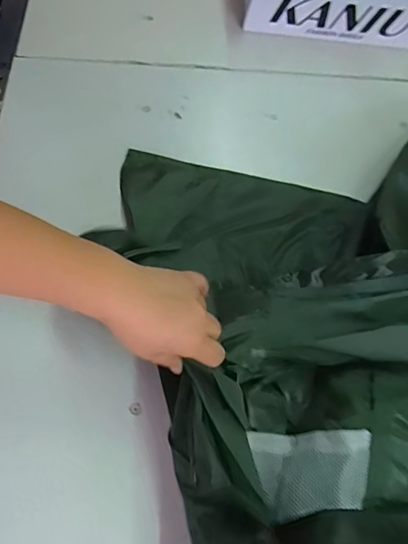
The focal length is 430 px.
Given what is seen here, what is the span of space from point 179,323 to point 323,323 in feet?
0.748

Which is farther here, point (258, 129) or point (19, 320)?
point (258, 129)

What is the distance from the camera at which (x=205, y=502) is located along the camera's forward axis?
409mm

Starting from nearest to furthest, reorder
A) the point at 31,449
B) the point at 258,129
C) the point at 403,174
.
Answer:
the point at 31,449
the point at 403,174
the point at 258,129

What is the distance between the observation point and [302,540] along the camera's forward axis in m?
0.365

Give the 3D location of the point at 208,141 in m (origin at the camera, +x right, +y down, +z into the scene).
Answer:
(0.001, -0.222, 0.755)

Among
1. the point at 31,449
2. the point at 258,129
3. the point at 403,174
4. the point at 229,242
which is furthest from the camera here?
the point at 258,129

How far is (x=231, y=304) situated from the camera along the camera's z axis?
1.763ft

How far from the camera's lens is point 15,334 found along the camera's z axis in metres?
0.510

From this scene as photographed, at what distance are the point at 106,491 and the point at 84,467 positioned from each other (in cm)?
3.6

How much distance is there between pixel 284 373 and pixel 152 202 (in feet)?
0.983

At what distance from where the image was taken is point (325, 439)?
45.2cm

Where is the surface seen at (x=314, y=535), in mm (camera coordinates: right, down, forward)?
(82, 207, 360)

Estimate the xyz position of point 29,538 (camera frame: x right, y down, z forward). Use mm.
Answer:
(-185, 282, 433)

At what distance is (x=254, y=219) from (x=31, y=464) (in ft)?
1.457

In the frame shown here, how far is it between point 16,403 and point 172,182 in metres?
0.382

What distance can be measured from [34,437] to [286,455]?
0.914 feet

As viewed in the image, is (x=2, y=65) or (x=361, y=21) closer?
(x=2, y=65)

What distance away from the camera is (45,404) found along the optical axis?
49.4cm

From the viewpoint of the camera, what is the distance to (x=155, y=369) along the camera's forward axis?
523 millimetres

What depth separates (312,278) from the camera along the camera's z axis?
0.582 metres

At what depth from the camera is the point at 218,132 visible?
30.01 inches
